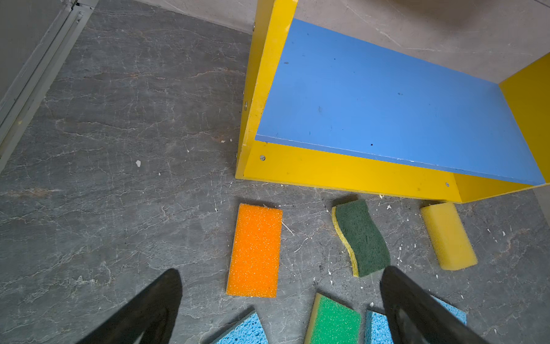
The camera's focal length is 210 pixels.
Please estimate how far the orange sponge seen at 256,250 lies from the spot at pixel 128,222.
18.0 centimetres
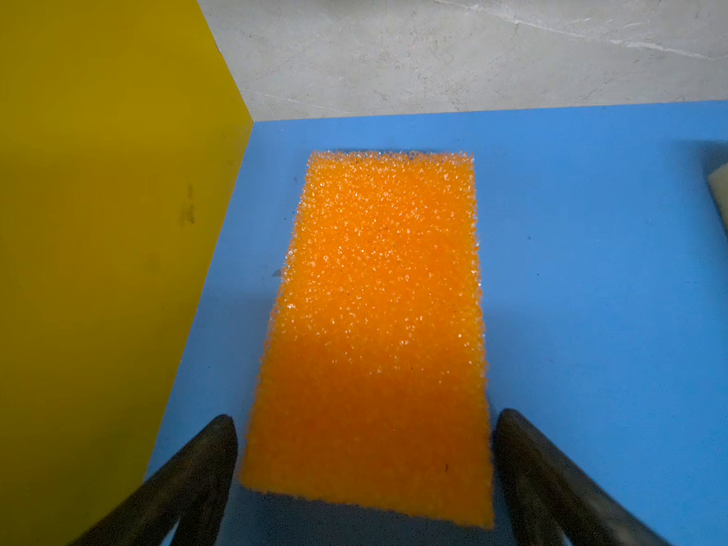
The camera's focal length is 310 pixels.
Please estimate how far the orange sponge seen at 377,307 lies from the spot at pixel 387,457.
4.0 centimetres
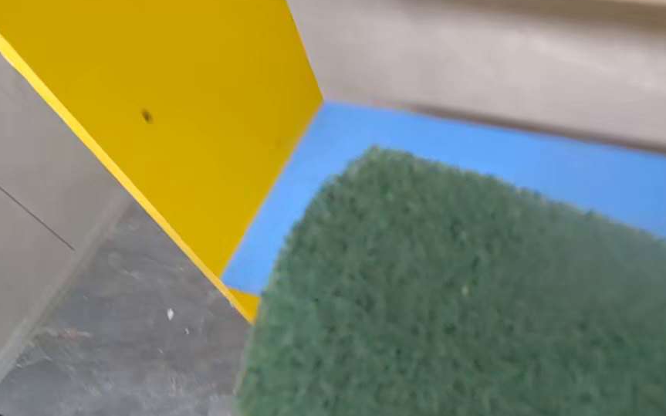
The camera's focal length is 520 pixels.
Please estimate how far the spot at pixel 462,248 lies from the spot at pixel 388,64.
42.2 centimetres
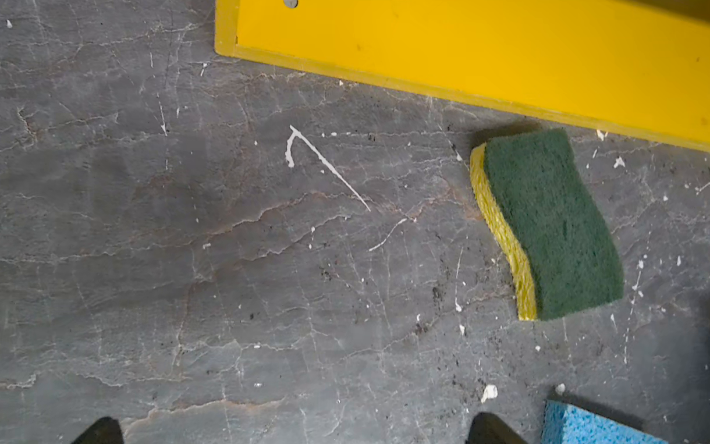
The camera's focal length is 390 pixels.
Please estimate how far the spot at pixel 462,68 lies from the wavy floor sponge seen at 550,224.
11.3 centimetres
